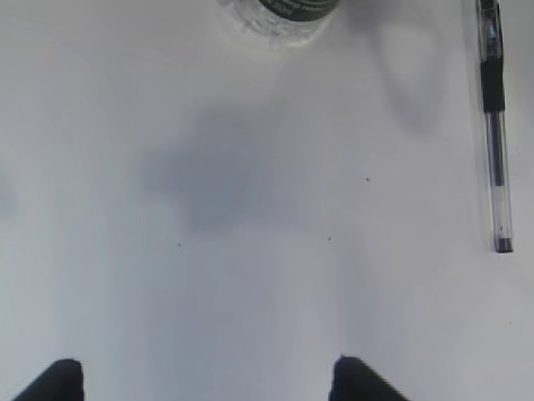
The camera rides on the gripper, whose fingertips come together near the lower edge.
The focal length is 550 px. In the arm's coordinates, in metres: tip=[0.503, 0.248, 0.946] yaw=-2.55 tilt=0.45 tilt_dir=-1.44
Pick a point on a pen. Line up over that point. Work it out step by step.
Pen: pixel (498, 174)
Spot straight below the gripper: (133, 323)
Error right in the image ≈ 0.215 m
Error up in the image ≈ 0.085 m
Image right, in the arm's axes = (cos(yaw), sin(yaw)) = (cos(-2.55), sin(-2.55)) = (-0.830, -0.558)
Image up, in the arm's axes = (-sin(yaw), cos(yaw)) = (0.558, -0.830)
Move = error right × image right + error up × image up = 0.215 × (-0.830, -0.558) + 0.085 × (0.558, -0.830) = (-0.131, -0.191) m
New position = tip + move = (0.503, 0.248) + (-0.131, -0.191) = (0.372, 0.057) m
Distance to move = √((-0.131)² + (-0.191)²) = 0.232 m
Lined up before moving (within 0.02 m)? 0.232 ≥ 0.02, so no
